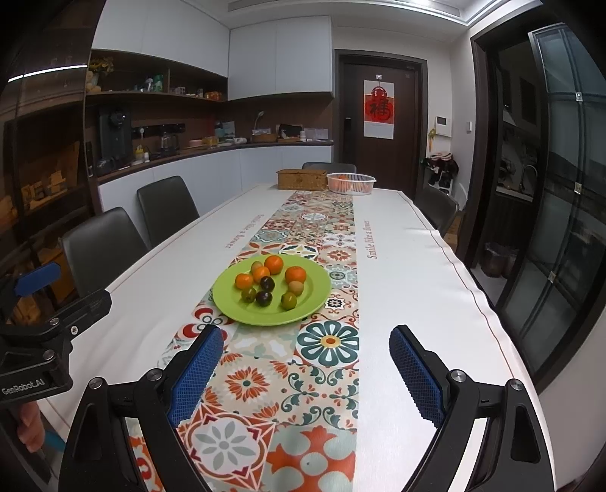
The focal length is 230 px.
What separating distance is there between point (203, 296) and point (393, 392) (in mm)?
374

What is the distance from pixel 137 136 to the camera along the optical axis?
1.21 meters

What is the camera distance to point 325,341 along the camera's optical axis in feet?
1.10

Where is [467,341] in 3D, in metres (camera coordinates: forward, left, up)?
(0.312, -0.274, -0.137)

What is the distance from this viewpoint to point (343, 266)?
53.0 centimetres

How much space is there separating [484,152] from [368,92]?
1.38 metres

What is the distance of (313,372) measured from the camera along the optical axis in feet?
0.94

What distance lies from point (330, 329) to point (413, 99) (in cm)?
270.7

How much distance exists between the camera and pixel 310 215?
2.781ft

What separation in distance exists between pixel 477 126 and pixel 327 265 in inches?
77.38

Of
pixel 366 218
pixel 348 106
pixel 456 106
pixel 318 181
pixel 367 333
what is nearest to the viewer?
pixel 367 333

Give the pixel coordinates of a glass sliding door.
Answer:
(560, 211)

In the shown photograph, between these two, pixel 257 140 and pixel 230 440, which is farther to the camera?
pixel 257 140

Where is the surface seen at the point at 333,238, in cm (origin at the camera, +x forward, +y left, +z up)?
(65.7, -7.6, 6.1)

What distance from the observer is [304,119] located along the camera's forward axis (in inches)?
82.27

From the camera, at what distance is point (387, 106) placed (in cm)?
204.0

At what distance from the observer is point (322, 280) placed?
17.60 inches

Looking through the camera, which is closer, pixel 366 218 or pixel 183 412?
pixel 183 412
